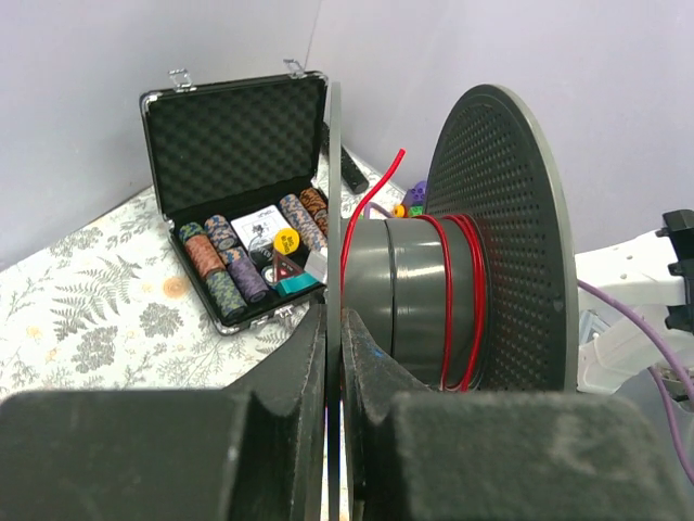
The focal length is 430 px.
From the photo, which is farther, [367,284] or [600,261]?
[600,261]

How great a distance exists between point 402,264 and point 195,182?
0.59 metres

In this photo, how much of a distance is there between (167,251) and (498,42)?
65.3cm

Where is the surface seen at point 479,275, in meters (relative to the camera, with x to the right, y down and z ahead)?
(0.053, 0.004, 0.159)

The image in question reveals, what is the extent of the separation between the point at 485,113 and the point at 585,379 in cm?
56.8

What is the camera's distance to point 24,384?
1.761ft

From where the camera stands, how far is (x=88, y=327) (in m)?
0.60

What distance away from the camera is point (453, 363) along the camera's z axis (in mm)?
169

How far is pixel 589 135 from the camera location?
2.324 ft

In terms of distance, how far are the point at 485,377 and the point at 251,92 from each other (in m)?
0.59

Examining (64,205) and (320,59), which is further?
(320,59)

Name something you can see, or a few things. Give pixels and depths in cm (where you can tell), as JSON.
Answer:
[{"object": "red cables", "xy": [479, 293]}, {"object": "grey spool", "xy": [510, 217], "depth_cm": 14.3}]

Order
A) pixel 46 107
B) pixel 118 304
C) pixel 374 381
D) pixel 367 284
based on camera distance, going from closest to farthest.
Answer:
pixel 374 381
pixel 367 284
pixel 46 107
pixel 118 304

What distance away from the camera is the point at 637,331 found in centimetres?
50.4

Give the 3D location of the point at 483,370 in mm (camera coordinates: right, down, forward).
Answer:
(55, 40, 162)

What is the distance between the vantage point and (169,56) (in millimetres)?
638

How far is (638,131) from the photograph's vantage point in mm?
665

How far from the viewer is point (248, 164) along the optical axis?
0.73 metres
